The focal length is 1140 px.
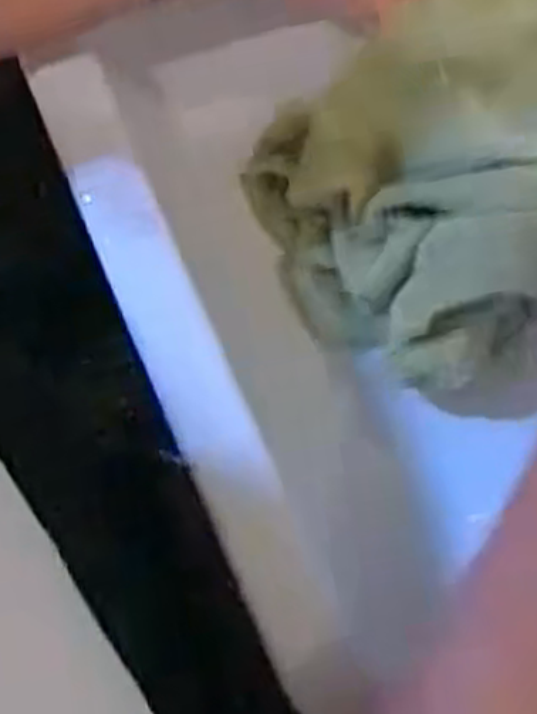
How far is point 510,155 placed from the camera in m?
0.48

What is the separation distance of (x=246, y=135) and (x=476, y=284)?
0.14 meters

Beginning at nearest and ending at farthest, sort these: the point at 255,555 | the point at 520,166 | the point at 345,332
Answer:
the point at 255,555 < the point at 520,166 < the point at 345,332

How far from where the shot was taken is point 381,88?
486 millimetres

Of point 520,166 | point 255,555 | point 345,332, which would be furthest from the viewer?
point 345,332

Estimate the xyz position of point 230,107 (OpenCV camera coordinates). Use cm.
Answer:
(-1.8, -12.1, 54.3)

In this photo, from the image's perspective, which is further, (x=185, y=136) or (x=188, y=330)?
(x=185, y=136)

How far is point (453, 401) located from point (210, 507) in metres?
0.15

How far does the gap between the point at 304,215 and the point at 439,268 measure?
6.9cm

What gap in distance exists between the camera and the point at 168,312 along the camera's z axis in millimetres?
444

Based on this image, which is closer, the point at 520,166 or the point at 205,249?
the point at 520,166

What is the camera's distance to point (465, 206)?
19.02 inches

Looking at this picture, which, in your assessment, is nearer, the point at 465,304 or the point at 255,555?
the point at 255,555

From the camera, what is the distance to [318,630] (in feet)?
1.34

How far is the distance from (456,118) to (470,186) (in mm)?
30

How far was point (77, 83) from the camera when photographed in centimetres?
46.0

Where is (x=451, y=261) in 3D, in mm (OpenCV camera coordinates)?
(78, -41, 482)

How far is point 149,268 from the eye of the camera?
17.45 inches

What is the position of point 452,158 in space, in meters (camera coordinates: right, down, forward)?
(0.079, -0.086, 0.483)

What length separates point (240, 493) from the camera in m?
0.43

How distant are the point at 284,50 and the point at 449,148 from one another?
0.11 meters

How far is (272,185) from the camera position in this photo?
0.52m

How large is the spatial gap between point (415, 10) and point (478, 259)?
10.9cm
